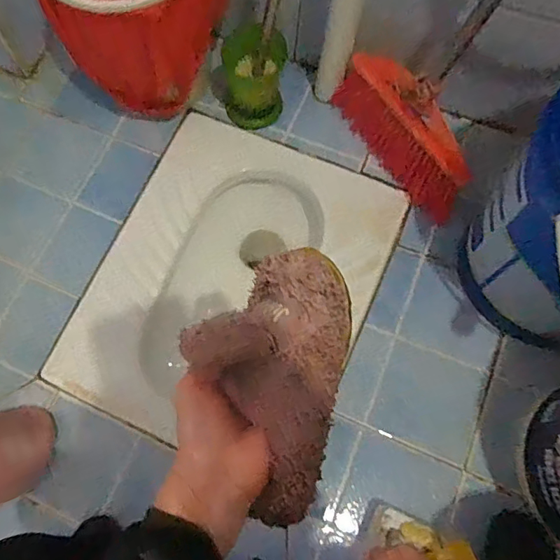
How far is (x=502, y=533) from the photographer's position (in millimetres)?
676

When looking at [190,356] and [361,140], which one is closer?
[190,356]

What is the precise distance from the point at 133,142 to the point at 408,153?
48.4 cm

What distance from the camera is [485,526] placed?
682 mm

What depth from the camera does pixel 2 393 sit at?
0.707 m

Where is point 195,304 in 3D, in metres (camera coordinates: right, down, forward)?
(-0.158, 0.045, 0.880)

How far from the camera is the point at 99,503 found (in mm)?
671

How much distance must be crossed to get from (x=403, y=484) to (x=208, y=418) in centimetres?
50.5

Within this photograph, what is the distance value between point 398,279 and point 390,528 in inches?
14.67

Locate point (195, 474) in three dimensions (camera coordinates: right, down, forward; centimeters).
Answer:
(-5.2, 11.8, 28.7)

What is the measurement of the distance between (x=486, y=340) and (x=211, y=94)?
64.1 cm

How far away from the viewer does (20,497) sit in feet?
2.136

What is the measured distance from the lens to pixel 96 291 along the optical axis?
0.769 meters

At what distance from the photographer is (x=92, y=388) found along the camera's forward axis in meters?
0.720

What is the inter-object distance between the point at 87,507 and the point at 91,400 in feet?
0.497

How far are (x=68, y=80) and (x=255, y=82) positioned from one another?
1.227 feet

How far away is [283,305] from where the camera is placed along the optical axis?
331 millimetres

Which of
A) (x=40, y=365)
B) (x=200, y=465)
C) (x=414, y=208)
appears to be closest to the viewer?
(x=200, y=465)

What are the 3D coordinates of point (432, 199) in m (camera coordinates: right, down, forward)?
(0.242, -0.131, 0.810)

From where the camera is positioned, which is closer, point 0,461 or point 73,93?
point 0,461

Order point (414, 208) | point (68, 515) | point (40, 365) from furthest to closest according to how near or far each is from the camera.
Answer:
point (414, 208)
point (40, 365)
point (68, 515)

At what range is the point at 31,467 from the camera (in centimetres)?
67.2
